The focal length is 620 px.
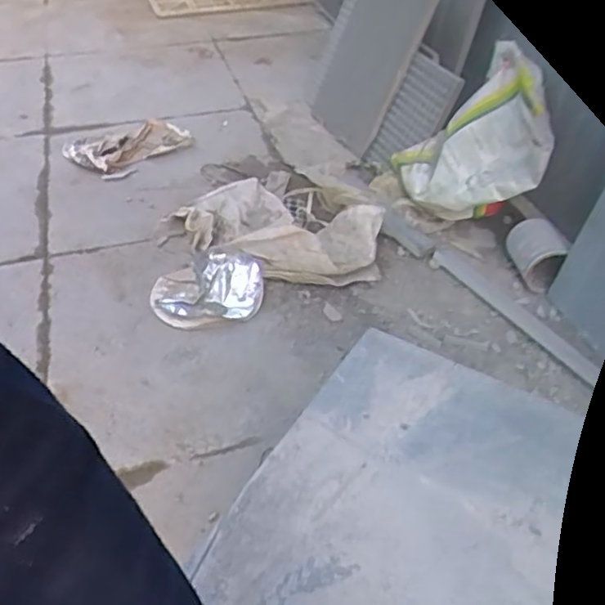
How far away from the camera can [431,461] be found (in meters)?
0.563

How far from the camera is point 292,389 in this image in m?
1.036

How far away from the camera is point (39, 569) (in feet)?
0.553

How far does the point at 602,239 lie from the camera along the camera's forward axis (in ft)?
3.609

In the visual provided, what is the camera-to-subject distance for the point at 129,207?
1462 mm

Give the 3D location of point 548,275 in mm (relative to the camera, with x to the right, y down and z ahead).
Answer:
(453, -49, 1150)

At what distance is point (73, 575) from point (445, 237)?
46.34 inches

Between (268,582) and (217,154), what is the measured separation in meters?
1.277

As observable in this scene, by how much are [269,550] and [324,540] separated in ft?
0.150

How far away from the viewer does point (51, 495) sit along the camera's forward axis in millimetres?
169

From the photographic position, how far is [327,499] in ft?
1.769

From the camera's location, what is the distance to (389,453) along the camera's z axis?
57.1 centimetres

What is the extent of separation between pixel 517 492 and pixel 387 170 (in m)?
0.940

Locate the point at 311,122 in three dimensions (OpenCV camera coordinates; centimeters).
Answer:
(2.2, -46.9, 162.3)

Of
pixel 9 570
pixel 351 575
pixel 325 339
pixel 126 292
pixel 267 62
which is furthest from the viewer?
pixel 267 62

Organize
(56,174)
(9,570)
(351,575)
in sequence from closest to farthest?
(9,570) → (351,575) → (56,174)

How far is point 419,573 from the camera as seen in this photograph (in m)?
0.487

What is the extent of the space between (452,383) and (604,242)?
0.639 meters

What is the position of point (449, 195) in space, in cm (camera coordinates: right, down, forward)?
(29.2, -21.2, 124.0)

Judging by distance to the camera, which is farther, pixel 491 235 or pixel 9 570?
pixel 491 235

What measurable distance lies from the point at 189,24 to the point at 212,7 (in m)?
0.195

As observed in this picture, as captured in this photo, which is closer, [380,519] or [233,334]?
[380,519]
